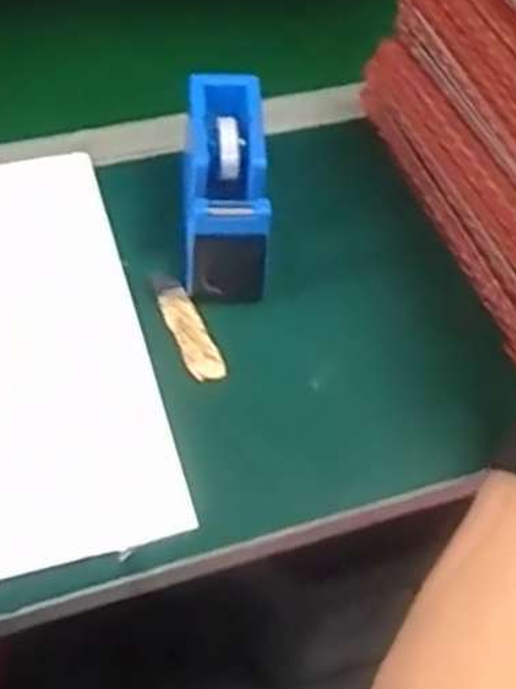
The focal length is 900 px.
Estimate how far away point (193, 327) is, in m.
0.536
